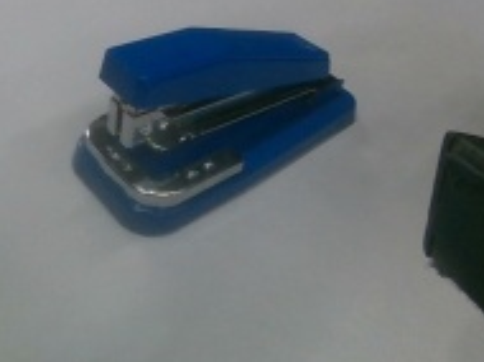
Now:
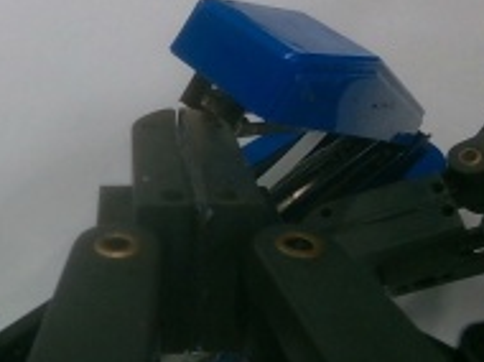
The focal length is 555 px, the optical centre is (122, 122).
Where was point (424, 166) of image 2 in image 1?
[335, 107]
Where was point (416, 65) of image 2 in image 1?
[349, 52]
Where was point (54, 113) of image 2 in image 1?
[70, 65]
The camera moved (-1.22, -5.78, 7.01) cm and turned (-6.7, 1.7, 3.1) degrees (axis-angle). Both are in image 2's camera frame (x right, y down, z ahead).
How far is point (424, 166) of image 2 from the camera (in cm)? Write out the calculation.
In image 1: (335, 107)
Lens distortion: small
With the camera's turn undone = (335, 107) rotated by (6.7, -1.7, -3.1) degrees = (316, 31)
Shift in y = 31 - 166 = -135 px
Pixels from centre = 31 - 122 = -91 px
Depth = (focal length × move down - pixels from centre × move ahead) / shift = (555 × (-5.78) - (-91) × 7.01) / (-135) = (-3207.9 - (-637.91)) / (-135) = -2569.99 / (-135) = 19.0 cm
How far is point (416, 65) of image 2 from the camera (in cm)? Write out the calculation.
In image 1: (349, 52)
Lens distortion: small
With the camera's turn undone = (349, 52) rotated by (6.7, -1.7, -3.1) degrees = (329, -26)
Shift in y = -26 - 65 = -91 px
Pixels from centre = -26 - 122 = -148 px
Depth = (focal length × move down - pixels from centre × move ahead) / shift = (555 × (-5.78) - (-148) × 7.01) / (-91) = (-3207.9 - (-1037.48)) / (-91) = -2170.42 / (-91) = 23.9 cm
